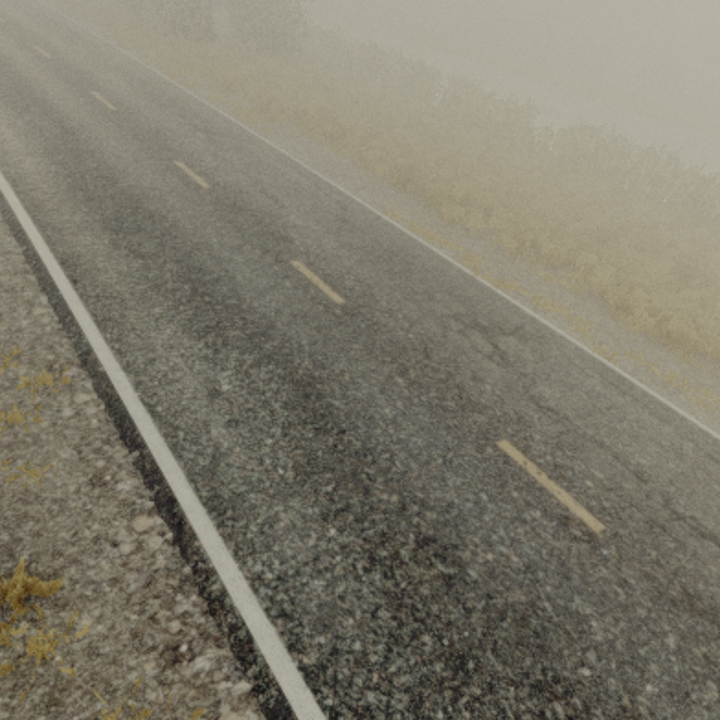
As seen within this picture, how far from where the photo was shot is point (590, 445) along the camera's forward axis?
24.9 feet

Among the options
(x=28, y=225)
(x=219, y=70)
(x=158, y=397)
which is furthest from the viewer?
(x=219, y=70)

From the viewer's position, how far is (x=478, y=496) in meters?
6.38

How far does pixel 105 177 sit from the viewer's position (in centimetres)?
1171

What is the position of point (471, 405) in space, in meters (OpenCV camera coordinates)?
(1.47, 0.58, 7.75)

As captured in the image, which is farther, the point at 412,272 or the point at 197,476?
the point at 412,272

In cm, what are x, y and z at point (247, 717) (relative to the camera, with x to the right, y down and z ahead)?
(-81, 258, 436)

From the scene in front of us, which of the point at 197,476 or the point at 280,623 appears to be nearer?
the point at 280,623

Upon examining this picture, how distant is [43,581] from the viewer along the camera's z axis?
16.1ft

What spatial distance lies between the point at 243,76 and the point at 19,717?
25.4 meters

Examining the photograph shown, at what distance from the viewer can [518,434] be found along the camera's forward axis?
24.4 ft

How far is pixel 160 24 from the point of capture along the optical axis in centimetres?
2984

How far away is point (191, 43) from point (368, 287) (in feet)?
82.2

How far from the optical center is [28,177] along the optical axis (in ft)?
36.3

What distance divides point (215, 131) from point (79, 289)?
378 inches

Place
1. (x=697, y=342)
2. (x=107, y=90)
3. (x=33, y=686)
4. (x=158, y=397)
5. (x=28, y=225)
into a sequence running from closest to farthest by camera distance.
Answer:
(x=33, y=686) < (x=158, y=397) < (x=28, y=225) < (x=697, y=342) < (x=107, y=90)

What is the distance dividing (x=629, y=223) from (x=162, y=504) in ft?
54.7

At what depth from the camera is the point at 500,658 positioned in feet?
16.1

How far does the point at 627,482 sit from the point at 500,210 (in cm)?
1044

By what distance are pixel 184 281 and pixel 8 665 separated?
5.76m

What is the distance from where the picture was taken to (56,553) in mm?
5136
